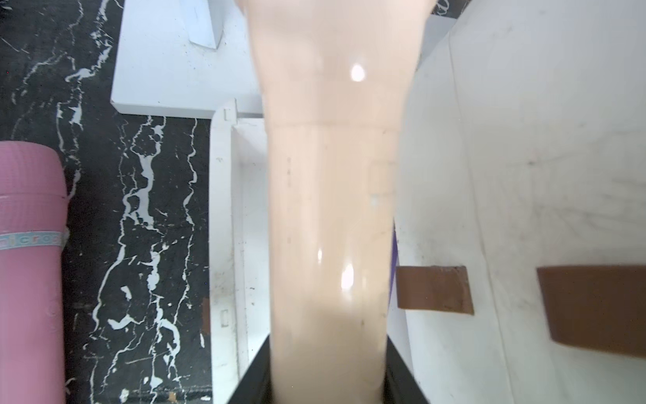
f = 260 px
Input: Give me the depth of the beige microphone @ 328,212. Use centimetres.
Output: 6.2 cm
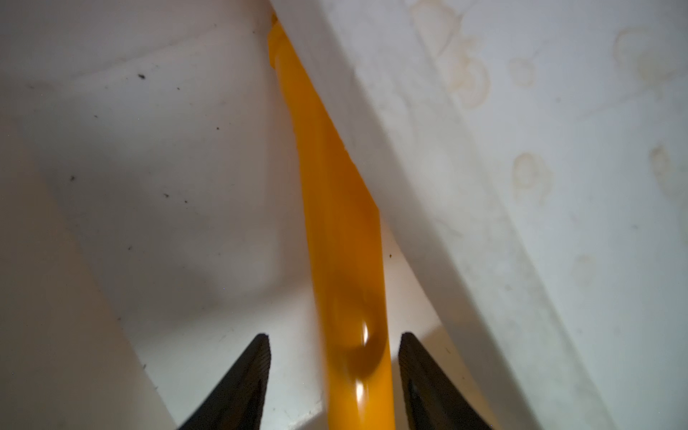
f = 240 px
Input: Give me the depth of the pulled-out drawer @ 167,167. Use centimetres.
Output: 11.0 cm
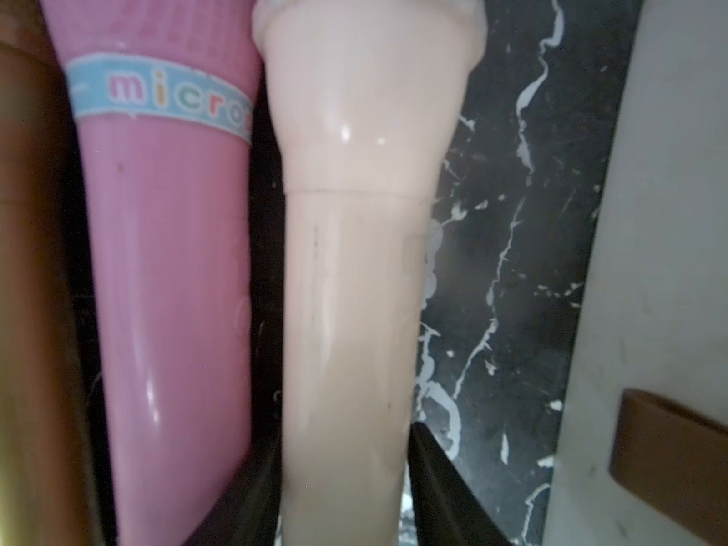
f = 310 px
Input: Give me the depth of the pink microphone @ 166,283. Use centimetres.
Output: 6.5 cm
